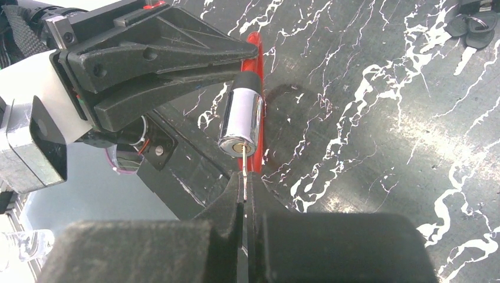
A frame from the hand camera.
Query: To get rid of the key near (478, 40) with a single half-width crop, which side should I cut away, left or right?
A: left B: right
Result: B
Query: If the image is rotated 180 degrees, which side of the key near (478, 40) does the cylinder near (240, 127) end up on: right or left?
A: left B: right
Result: B
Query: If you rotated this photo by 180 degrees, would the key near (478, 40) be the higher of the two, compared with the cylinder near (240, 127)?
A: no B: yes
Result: A
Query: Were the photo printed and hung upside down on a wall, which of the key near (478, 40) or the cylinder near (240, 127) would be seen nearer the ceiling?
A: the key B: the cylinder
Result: B
